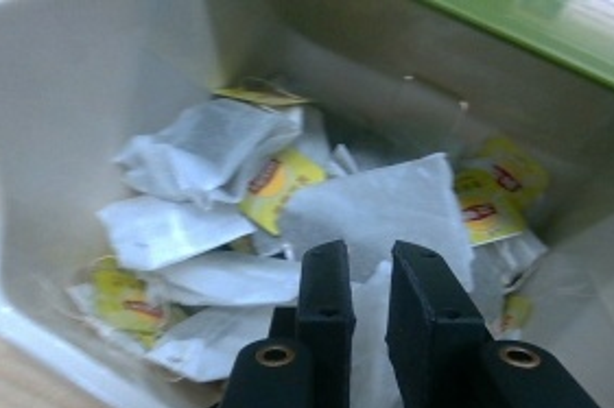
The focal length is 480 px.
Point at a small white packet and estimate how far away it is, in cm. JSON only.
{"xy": [162, 232], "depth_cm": 13.6}
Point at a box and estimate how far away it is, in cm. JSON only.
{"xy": [84, 70], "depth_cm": 11.1}
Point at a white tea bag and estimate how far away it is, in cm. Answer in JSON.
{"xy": [374, 208], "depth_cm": 14.6}
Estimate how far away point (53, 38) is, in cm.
9.9
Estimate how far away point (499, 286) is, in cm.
16.8
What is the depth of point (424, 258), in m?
0.099
